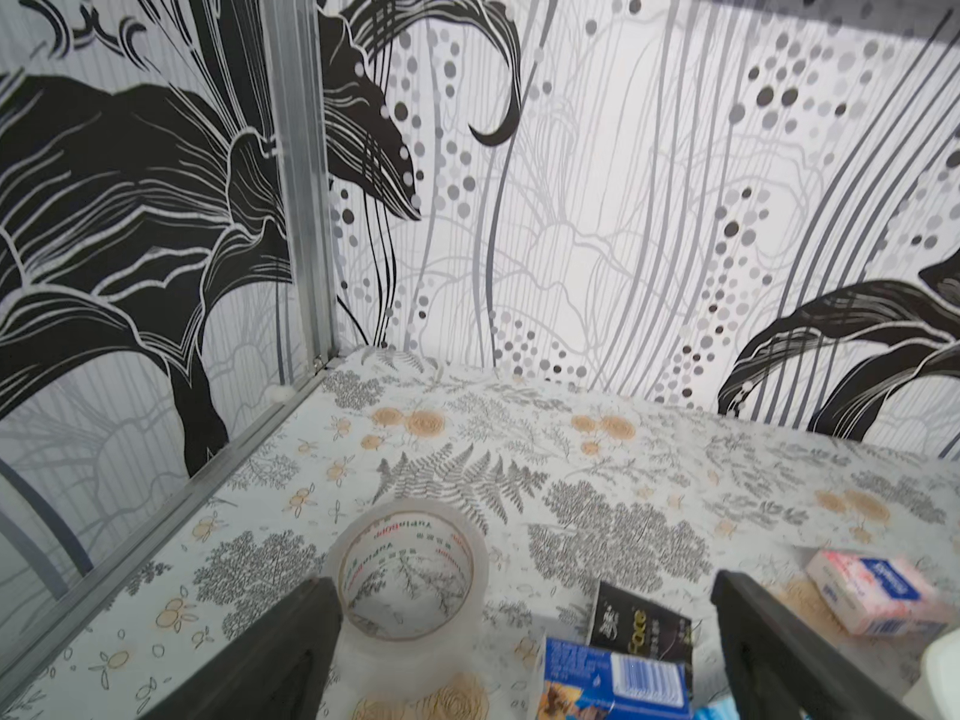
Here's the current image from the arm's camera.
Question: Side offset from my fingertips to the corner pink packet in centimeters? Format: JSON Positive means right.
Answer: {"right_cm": 27.4}

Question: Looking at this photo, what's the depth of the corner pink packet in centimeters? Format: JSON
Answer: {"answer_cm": 30.4}

